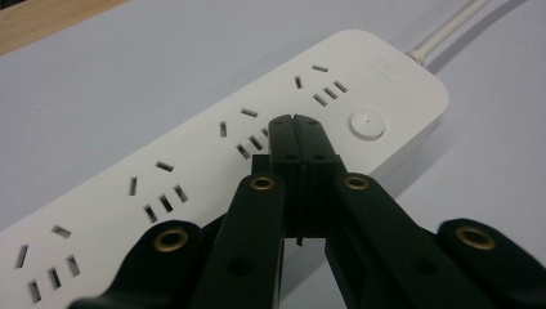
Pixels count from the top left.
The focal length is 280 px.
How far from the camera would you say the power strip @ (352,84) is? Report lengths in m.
roughly 0.132 metres
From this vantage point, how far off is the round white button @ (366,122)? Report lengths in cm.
roughly 11.9 centimetres
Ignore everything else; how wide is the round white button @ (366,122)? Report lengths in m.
roughly 0.015 metres
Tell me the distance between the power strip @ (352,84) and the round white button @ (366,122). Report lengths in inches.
roughly 1.0 inches
